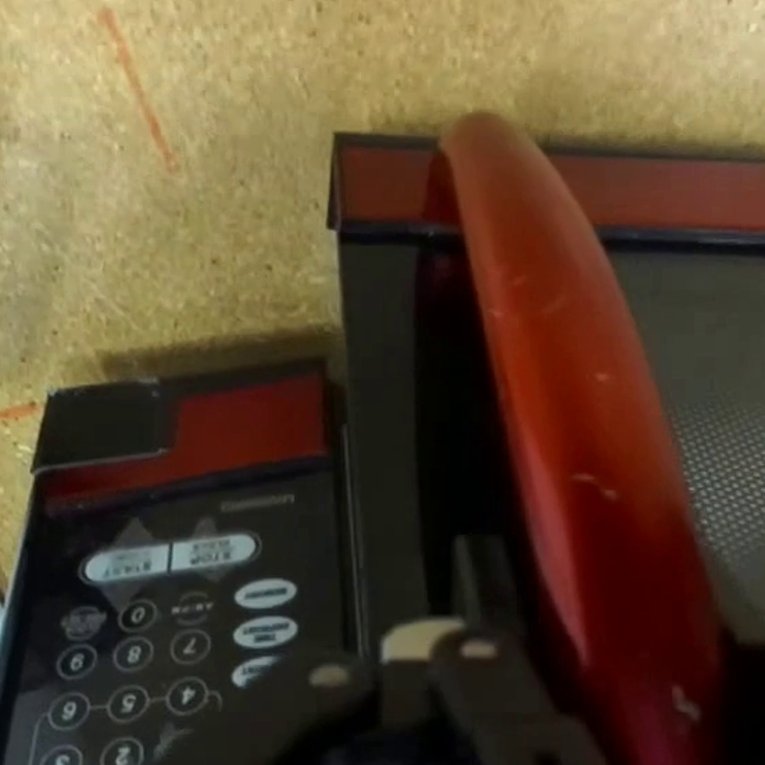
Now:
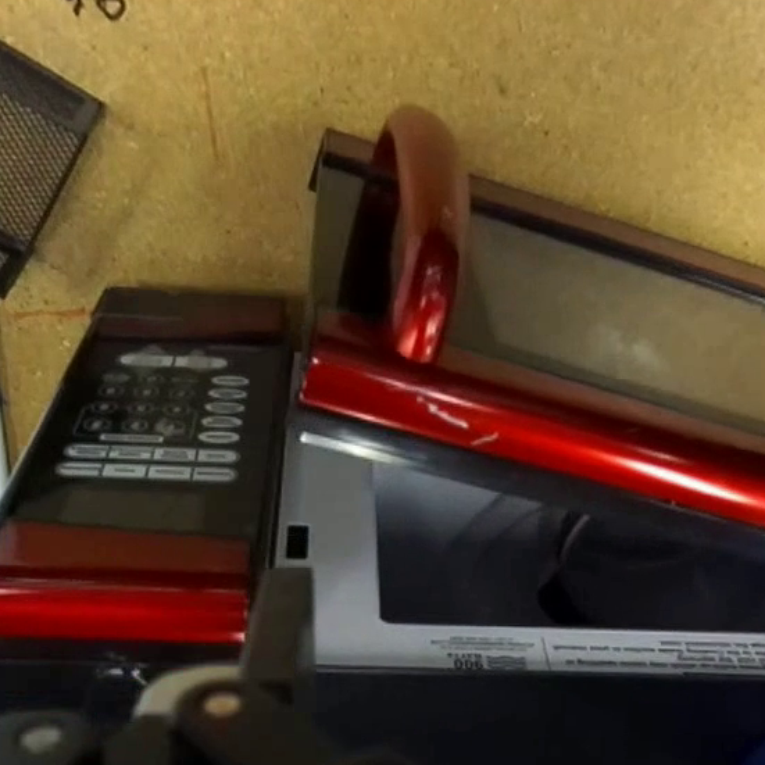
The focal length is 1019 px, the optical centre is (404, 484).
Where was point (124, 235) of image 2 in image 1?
[58, 296]
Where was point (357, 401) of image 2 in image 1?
out of view
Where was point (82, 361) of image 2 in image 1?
[27, 592]
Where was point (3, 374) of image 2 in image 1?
out of view
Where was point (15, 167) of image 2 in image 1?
out of view
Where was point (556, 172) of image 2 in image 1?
[744, 59]
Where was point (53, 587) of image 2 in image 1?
out of view
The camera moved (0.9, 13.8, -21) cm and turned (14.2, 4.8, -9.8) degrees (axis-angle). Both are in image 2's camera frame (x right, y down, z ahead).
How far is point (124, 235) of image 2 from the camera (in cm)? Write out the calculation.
Same point in image 1: (58, 296)
Lens distortion: small
Corrected for the turn = (58, 296) rotated by (-14.2, -4.8, 9.8) degrees = (-15, 484)
Shift in y = 484 - 235 = 249 px
Pixels from centre = 484 - 484 = 0 px
Depth = (focal length · move down - pixels from centre · move ahead) / shift = (1019 · 13.8 - 0 · (-21)) / 249 = (14062.2 - 0) / 249 = 14062.2 / 249 = 56.5 cm
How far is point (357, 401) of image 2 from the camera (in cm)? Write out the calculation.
Same point in image 1: out of view, so can't triangulate
Estimated depth ≈ 29.5 cm
